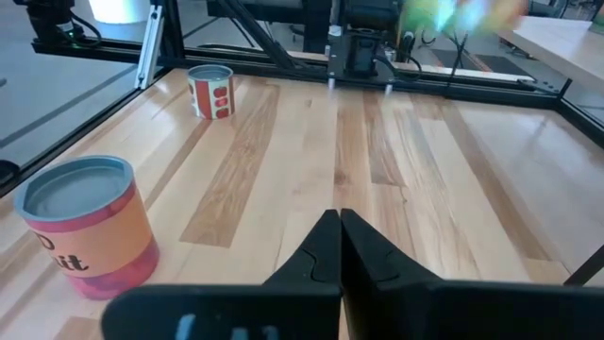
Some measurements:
> The red-white can seen at (209, 92) is where the orange-pink can seen at (84, 228) needs to go. Does it have to move closer to the camera or farther from the camera? Return JSON.
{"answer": "farther"}
> which way must the orange-pink can seen at (84, 228) travel sideways to end up centred in the photo? Return JSON.
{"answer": "right"}
> As seen in the frame, should the orange-pink can seen at (84, 228) be carried up or down to reach the red-white can seen at (209, 92)? Return JSON.
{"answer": "up"}
